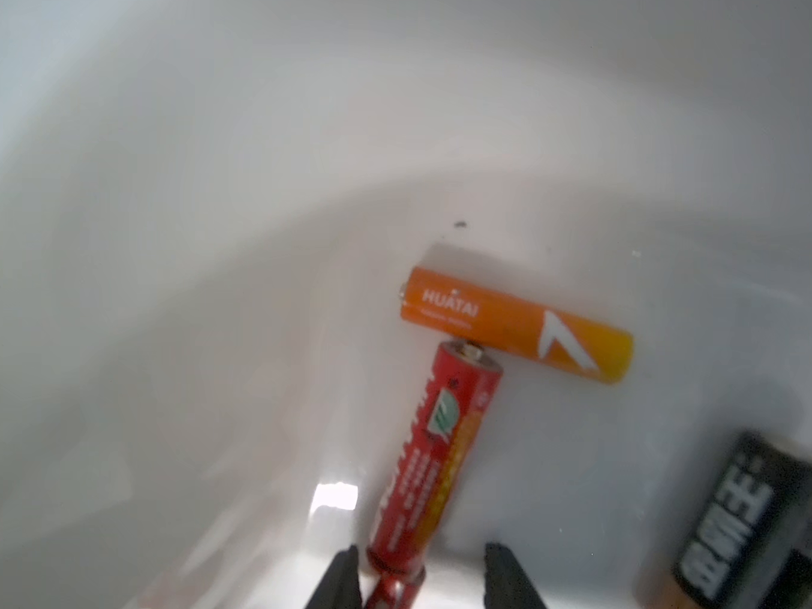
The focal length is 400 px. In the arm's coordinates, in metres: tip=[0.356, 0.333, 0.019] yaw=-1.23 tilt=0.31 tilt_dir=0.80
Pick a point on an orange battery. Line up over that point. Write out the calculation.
Orange battery: pixel (516, 329)
Where the gripper would land: (412, 563)
Error right in the image ≈ 0.022 m
Error up in the image ≈ 0.052 m
Image right, in the arm's axes = (cos(yaw), sin(yaw)) = (cos(-1.23), sin(-1.23)) = (0.334, -0.942)
Image up, in the arm's axes = (-sin(yaw), cos(yaw)) = (0.942, 0.334)
Move = error right × image right + error up × image up = 0.022 × (0.334, -0.942) + 0.052 × (0.942, 0.334) = (0.056, -0.003) m
Goal = tip + move = (0.356, 0.333) + (0.056, -0.003) = (0.412, 0.330) m
Distance to move = √(0.056² + (-0.003)²) = 0.056 m
Lined up before the move (within 0.02 m)? 0.056 ≥ 0.02, so no
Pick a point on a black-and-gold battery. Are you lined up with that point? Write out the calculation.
Black-and-gold battery: pixel (727, 541)
Where the gripper would land: (412, 563)
Error right in the image ≈ 0.065 m
Error up in the image ≈ 0.013 m
Image right, in the arm's axes = (cos(yaw), sin(yaw)) = (cos(-1.23), sin(-1.23)) = (0.334, -0.942)
Image up, in the arm's axes = (-sin(yaw), cos(yaw)) = (0.942, 0.334)
Move = error right × image right + error up × image up = 0.065 × (0.334, -0.942) + 0.013 × (0.942, 0.334) = (0.034, -0.057) m
Goal = tip + move = (0.356, 0.333) + (0.034, -0.057) = (0.390, 0.276) m
Distance to move = √(0.034² + (-0.057)²) = 0.066 m
Lined up (within 0.02 m)? 0.066 ≥ 0.02, so no
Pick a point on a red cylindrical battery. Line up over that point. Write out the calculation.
Red cylindrical battery: pixel (429, 454)
Where the gripper would land: (412, 563)
Error right in the image ≈ 0.005 m
Error up in the image ≈ 0.028 m
Image right, in the arm's axes = (cos(yaw), sin(yaw)) = (cos(-1.23), sin(-1.23)) = (0.334, -0.942)
Image up, in the arm's axes = (-sin(yaw), cos(yaw)) = (0.942, 0.334)
Move = error right × image right + error up × image up = 0.005 × (0.334, -0.942) + 0.028 × (0.942, 0.334) = (0.028, 0.005) m
Goal = tip + move = (0.356, 0.333) + (0.028, 0.005) = (0.384, 0.338) m
Distance to move = √(0.028² + 0.005²) = 0.028 m
Lined up before the move (within 0.02 m)? 0.028 ≥ 0.02, so no
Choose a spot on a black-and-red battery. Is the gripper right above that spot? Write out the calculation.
Black-and-red battery: pixel (811, 584)
Where the gripper would land: (412, 563)
Error right in the image ≈ 0.083 m
Error up in the image ≈ 0.006 m (as if seen from straight overhead; perspective puts the point's pixel below the landing spot)
Image right, in the arm's axes = (cos(yaw), sin(yaw)) = (cos(-1.23), sin(-1.23)) = (0.334, -0.942)
Image up, in the arm's axes = (-sin(yaw), cos(yaw)) = (0.942, 0.334)
Move = error right × image right + error up × image up = 0.083 × (0.334, -0.942) + 0.006 × (0.942, 0.334) = (0.033, -0.076) m
Goal = tip + move = (0.356, 0.333) + (0.033, -0.076) = (0.389, 0.257) m
Distance to move = √(0.033² + (-0.076)²) = 0.083 m
Lined up (within 0.02 m)? 0.083 ≥ 0.02, so no
